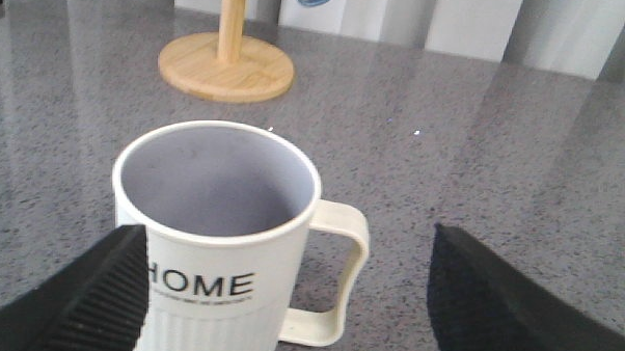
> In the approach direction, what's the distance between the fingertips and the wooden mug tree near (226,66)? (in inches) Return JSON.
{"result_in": 15.3}
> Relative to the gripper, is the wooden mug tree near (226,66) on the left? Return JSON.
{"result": true}
